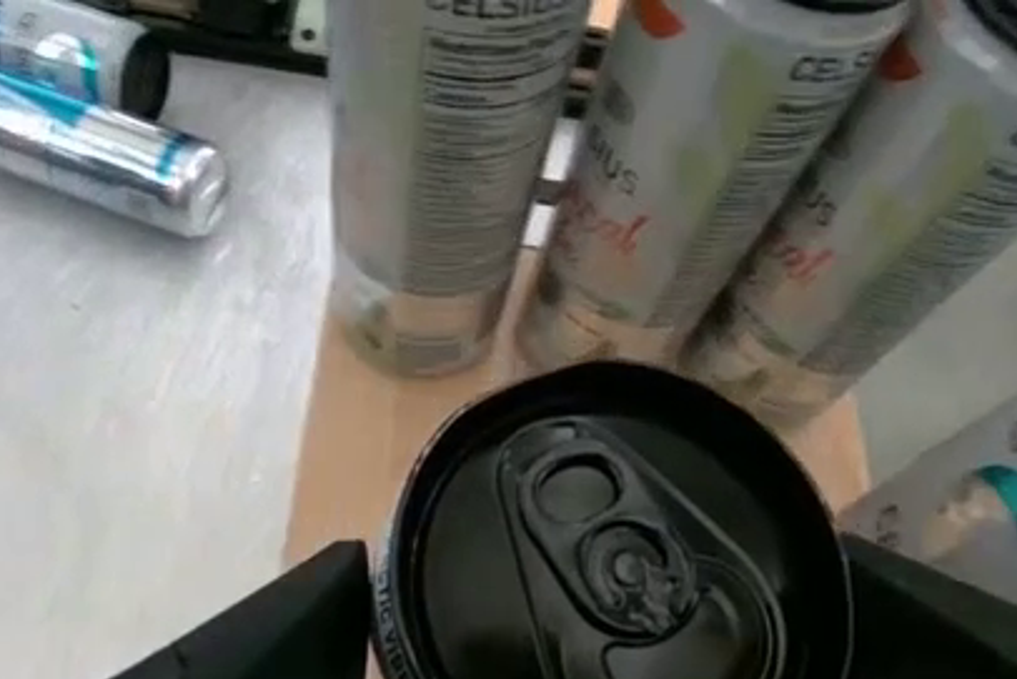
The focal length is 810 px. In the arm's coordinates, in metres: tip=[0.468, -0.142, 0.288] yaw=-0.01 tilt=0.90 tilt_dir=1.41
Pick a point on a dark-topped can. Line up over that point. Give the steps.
Dark-topped can: at (609, 590)
Going straight down, the gripper lands at: (587, 585)
Error right in the image ≈ 0.001 m
Error up in the image ≈ -0.004 m
Image right, in the arm's axes = (cos(yaw), sin(yaw)) = (cos(-0.01), sin(-0.01)) = (1.000, -0.010)
Image up, in the arm's axes = (-sin(yaw), cos(yaw)) = (0.010, 1.000)
Move = error right · image right + error up · image up = 0.001 · (1.000, -0.010) + (-0.004) · (0.010, 1.000) = (0.001, -0.004) m
Target = tip + move = (0.468, -0.142) + (0.001, -0.004) = (0.469, -0.146) m
Distance to move = √(0.001² + (-0.004)²) = 0.004 m
Lined up before the move (within 0.02 m)? 0.004 < 0.02, so yes
